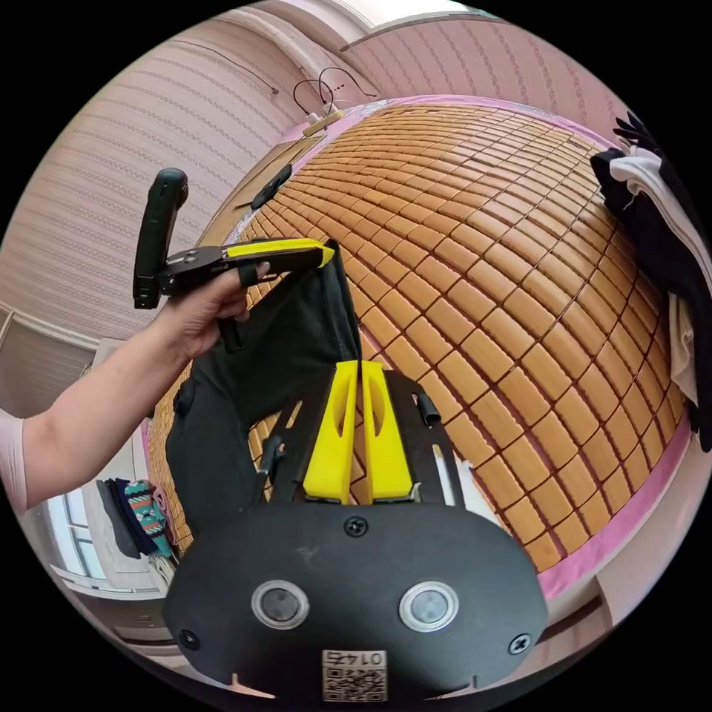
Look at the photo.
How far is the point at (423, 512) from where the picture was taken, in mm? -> 46 mm
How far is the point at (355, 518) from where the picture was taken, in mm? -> 46 mm
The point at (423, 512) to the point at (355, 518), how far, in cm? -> 1.8 cm
